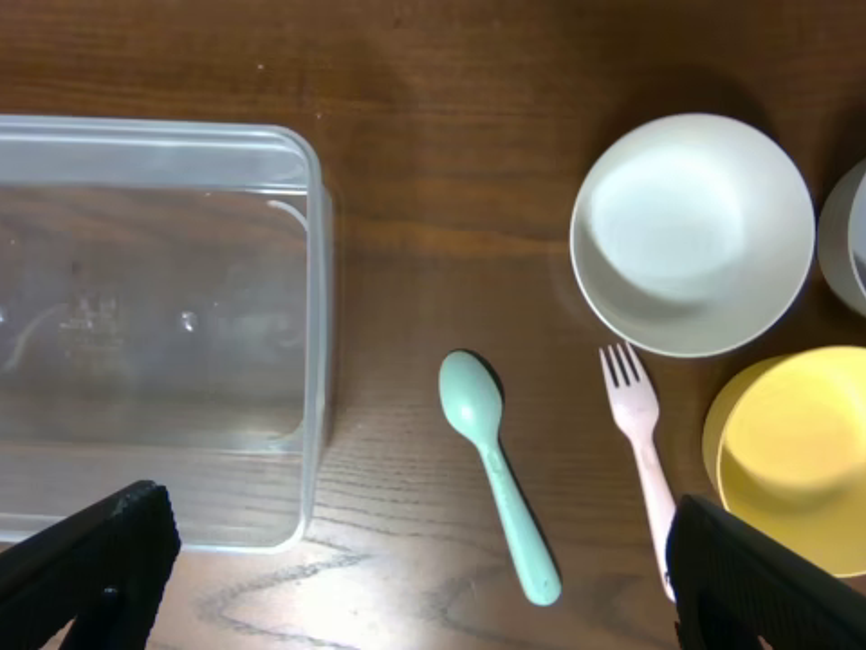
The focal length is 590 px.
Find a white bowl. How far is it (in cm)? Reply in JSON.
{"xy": [693, 217], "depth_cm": 33.0}
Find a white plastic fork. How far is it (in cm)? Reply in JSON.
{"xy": [625, 376], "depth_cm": 33.5}
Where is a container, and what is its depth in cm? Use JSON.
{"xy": [87, 255], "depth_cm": 34.8}
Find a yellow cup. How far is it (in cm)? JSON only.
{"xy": [829, 427], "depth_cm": 33.4}
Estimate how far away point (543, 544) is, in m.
0.35
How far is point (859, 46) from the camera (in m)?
0.32
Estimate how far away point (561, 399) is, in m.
0.34
